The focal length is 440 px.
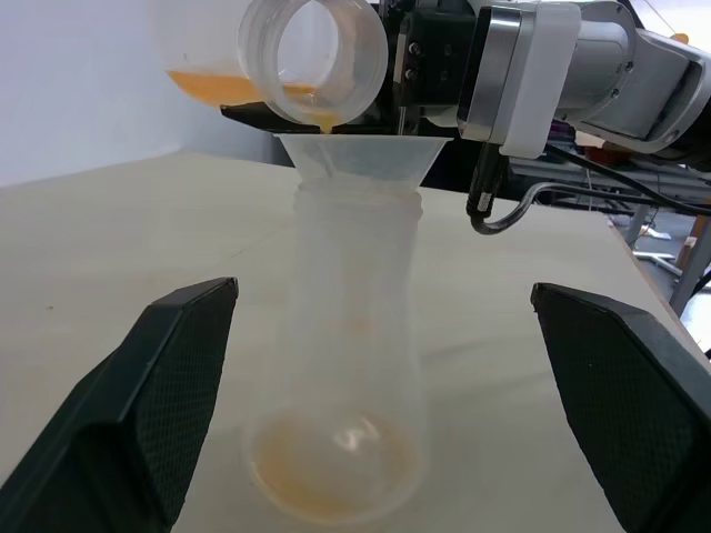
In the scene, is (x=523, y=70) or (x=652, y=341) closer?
(x=652, y=341)

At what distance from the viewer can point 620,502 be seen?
68mm

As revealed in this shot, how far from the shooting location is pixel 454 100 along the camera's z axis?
158 millimetres

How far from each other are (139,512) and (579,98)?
0.221 m

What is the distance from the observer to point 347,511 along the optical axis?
0.186 metres

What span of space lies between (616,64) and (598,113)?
0.93 inches

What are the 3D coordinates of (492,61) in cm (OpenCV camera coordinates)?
(4.6, -6.9, 14.6)

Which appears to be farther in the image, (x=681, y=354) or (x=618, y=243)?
(x=618, y=243)

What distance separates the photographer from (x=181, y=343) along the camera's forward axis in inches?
2.73

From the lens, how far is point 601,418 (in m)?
0.072

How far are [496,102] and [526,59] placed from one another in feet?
0.053

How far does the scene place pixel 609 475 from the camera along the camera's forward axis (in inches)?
2.76

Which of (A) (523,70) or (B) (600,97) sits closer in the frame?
(A) (523,70)

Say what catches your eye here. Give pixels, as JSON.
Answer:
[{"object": "whitish funnel", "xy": [362, 156]}]

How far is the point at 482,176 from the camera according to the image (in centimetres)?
17.6

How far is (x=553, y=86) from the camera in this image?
0.141 metres

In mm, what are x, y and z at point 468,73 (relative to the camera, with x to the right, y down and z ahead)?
(39, -68, 152)

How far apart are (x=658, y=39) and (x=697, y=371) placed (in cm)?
19.9
